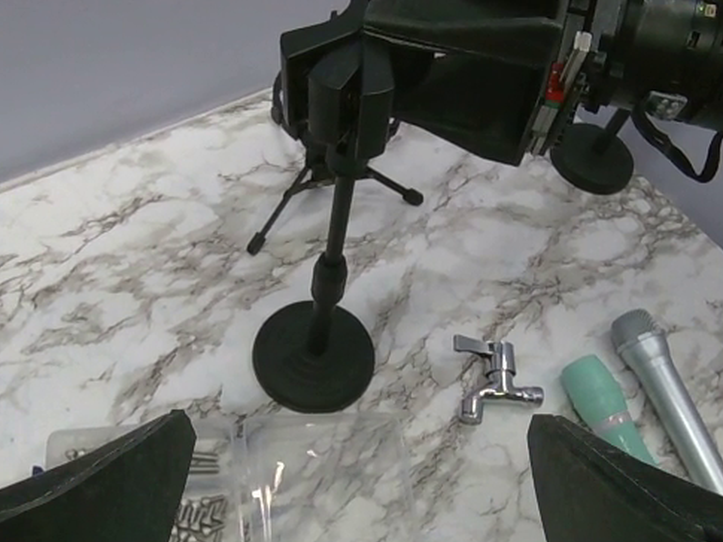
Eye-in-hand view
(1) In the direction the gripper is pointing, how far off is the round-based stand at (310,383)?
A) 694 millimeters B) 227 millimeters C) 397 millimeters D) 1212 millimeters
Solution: B)
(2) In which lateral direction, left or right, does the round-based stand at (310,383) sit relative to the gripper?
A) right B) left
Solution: B)
